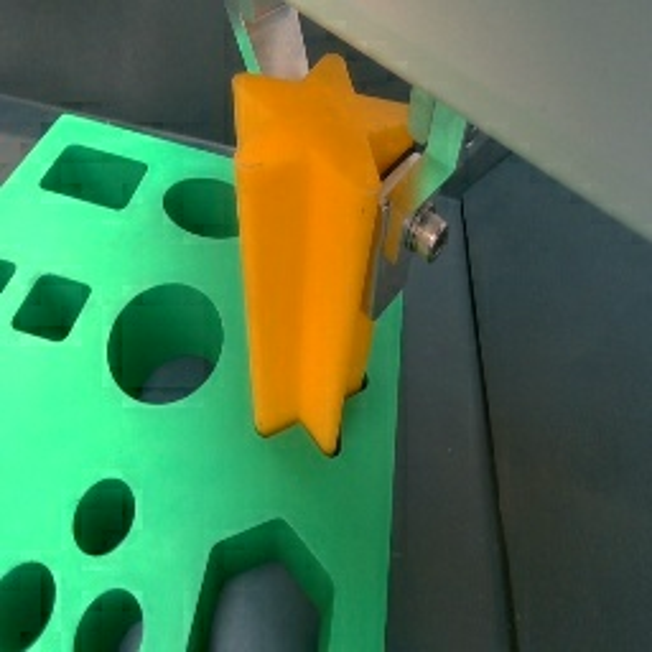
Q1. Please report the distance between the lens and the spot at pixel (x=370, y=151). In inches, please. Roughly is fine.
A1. Approx. 4 in.

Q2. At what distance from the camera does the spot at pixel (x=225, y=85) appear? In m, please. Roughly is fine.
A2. Approx. 0.31 m.

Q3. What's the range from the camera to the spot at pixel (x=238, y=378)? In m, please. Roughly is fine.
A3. Approx. 0.19 m.

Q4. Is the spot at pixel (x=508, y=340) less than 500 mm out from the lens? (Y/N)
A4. Y.

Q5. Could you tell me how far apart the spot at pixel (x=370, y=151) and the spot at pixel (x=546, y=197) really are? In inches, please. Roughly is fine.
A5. Approx. 9 in.

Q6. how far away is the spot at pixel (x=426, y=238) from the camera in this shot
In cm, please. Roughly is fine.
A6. Approx. 11 cm.

